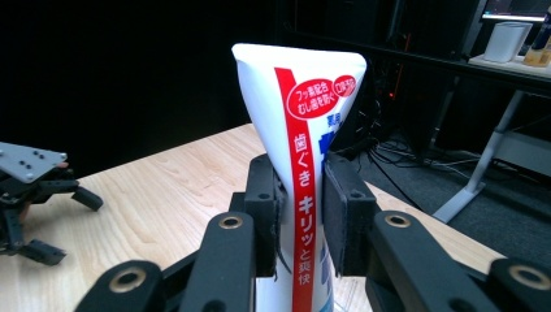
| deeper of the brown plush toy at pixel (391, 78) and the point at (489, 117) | Not in this picture. |
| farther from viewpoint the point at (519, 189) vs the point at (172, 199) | The point at (519, 189). |
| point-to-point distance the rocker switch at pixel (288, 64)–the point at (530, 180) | Not found. |
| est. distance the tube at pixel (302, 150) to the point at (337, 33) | 1.50 meters. |
